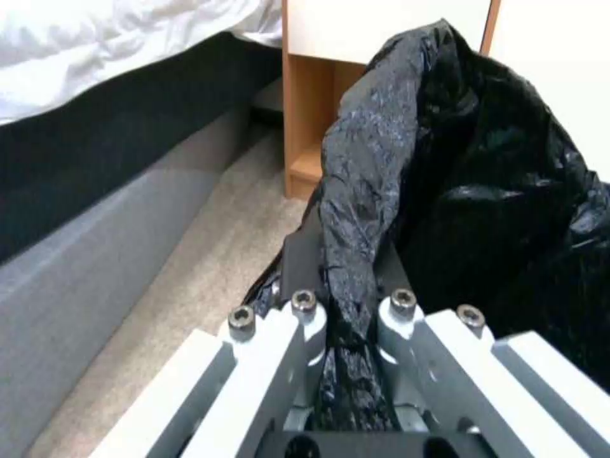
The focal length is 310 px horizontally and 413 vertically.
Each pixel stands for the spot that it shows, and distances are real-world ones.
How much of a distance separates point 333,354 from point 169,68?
0.510m

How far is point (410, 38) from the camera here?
0.457ft

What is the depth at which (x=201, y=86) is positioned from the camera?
581mm

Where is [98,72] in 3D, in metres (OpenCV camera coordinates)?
(-0.252, -0.141, 0.374)

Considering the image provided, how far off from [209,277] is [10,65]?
391 mm

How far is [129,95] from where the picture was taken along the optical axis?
0.443 metres

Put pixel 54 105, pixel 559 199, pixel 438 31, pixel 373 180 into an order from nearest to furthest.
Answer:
pixel 373 180, pixel 438 31, pixel 559 199, pixel 54 105

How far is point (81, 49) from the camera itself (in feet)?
1.122

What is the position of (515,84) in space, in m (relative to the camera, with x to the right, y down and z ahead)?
(0.105, -0.053, 0.152)

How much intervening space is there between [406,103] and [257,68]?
2.249 feet

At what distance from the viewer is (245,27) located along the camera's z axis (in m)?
0.597

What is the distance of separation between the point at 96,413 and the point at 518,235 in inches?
20.89

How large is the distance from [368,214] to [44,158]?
1.381 feet

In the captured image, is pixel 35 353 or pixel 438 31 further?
pixel 35 353

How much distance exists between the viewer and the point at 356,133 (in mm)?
121

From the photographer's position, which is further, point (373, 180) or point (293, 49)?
point (293, 49)

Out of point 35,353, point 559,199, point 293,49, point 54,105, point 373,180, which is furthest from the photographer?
point 293,49

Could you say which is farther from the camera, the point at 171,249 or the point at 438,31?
the point at 171,249

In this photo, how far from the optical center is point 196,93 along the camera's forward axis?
573 mm

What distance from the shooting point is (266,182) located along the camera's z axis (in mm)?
860

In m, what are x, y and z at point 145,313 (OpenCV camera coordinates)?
(-0.288, 0.117, 0.554)

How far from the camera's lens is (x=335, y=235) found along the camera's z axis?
0.105 meters

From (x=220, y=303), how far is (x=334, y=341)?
20.22 inches
